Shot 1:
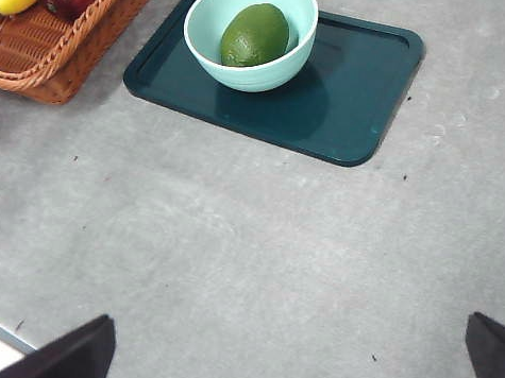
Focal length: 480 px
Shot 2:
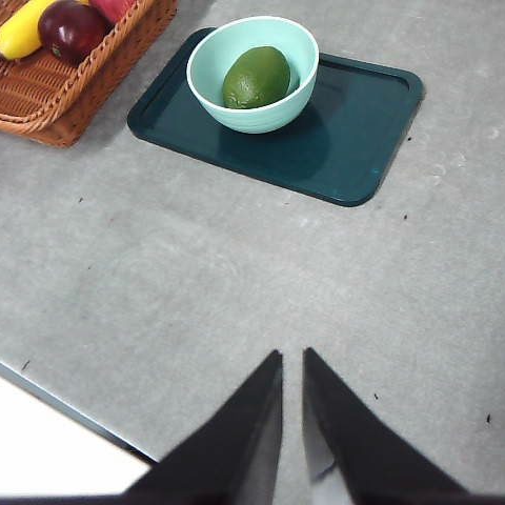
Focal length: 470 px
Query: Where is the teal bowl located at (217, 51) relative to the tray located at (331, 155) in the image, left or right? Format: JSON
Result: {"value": "left"}
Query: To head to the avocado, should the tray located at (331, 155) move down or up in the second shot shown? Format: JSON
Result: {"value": "up"}
